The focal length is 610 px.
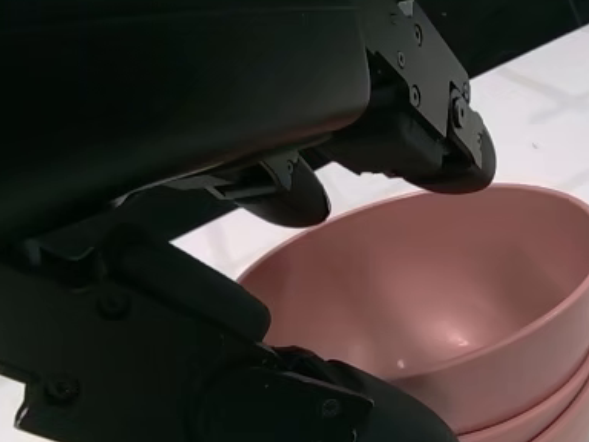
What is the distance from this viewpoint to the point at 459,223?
0.819 ft

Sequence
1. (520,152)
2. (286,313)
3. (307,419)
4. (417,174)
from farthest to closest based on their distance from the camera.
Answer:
(520,152) > (286,313) > (417,174) > (307,419)

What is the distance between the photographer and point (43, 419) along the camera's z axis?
84 millimetres

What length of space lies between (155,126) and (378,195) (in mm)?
364

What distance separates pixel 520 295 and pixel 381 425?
146 millimetres

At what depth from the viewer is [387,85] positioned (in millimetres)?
122

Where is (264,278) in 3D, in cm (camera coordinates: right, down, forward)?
(-1.1, 2.2, 22.8)

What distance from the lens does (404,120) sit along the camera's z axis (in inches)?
4.87

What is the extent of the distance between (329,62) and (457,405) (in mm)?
99

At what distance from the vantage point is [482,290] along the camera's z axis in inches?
9.86

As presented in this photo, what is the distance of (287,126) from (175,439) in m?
0.049

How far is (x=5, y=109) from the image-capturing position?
0.058 m

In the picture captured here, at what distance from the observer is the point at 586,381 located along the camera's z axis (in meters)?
0.157

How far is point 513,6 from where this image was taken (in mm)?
758

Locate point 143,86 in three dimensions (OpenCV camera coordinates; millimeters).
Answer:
(-15, -13, 65)

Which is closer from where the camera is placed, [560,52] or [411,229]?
[411,229]

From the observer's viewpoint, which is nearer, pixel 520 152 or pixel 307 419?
pixel 307 419

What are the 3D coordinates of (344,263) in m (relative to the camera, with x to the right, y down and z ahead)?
(0.022, 0.018, 0.259)

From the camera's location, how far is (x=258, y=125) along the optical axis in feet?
0.248

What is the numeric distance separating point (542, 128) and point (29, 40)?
0.403m

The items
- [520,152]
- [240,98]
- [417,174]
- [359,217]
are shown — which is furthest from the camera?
[520,152]

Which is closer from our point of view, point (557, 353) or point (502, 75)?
point (557, 353)

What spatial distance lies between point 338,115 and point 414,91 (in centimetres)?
4.3
